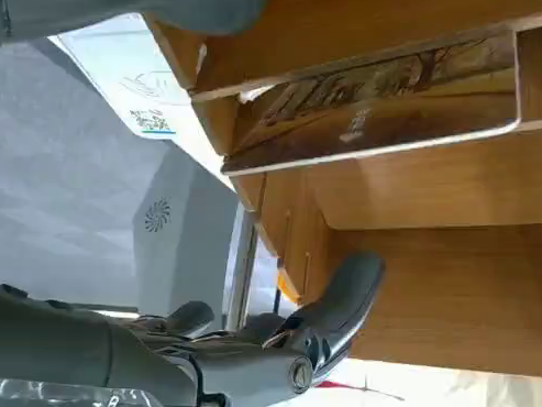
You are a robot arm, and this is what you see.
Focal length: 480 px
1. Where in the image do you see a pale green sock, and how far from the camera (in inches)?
pale green sock not found
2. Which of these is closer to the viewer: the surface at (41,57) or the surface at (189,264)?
the surface at (189,264)
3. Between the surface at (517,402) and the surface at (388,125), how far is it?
26.0 inches
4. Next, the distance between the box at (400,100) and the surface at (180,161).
47.3 inches
